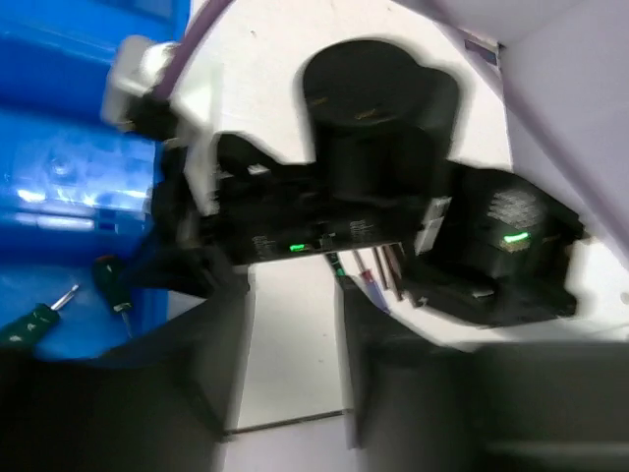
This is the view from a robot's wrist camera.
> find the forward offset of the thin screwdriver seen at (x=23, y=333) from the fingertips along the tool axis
Approx. 0.070m.
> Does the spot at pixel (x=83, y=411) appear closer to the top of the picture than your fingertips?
No.
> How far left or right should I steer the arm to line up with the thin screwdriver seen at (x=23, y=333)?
0.253m to the left.
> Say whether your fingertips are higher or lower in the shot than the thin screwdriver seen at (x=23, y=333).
Higher.
